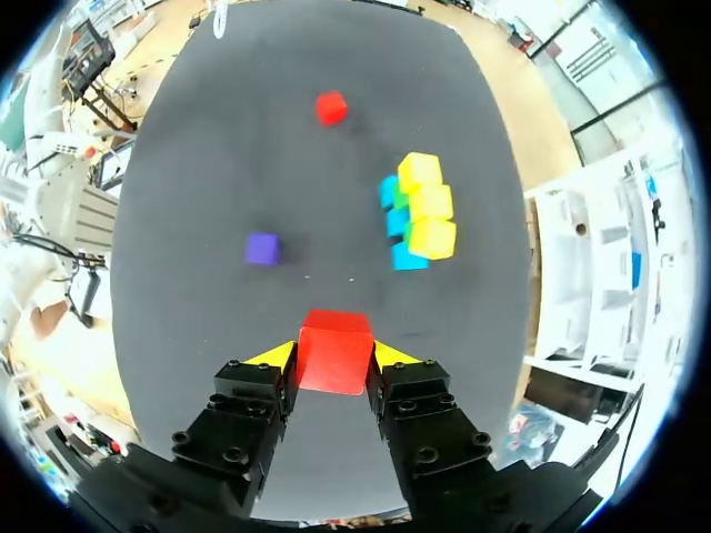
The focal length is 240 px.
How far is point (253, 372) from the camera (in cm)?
6.9
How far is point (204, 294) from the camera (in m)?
0.242
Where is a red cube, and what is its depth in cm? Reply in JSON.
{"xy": [331, 108], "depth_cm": 25.0}
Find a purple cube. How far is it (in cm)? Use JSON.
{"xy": [262, 244], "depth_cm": 22.6}
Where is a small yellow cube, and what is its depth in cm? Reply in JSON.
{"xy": [430, 200], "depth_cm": 19.0}
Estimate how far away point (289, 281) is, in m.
0.256
